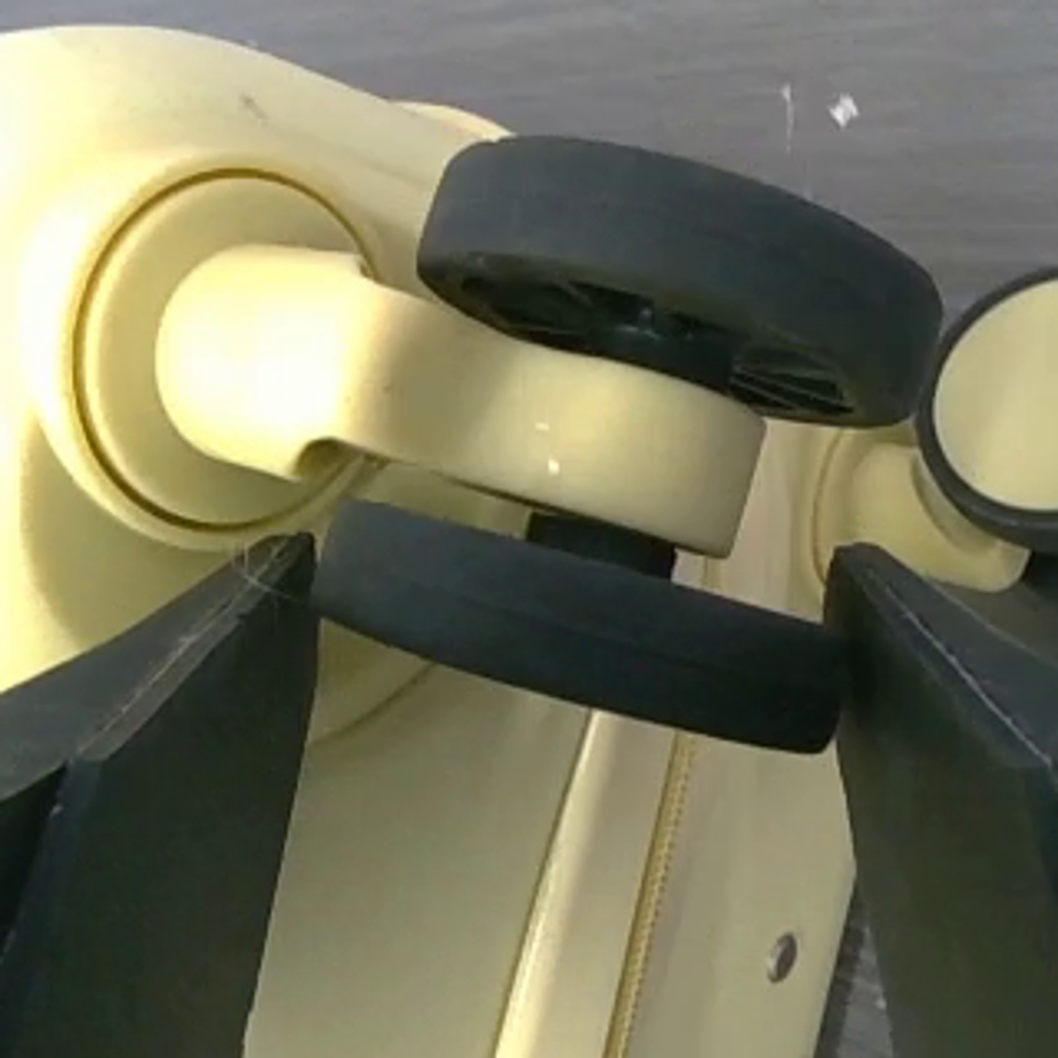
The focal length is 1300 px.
Tip to tip, the wheel measures about 46 millimetres.
From the look of it, the wheel is 104 millimetres from the camera.
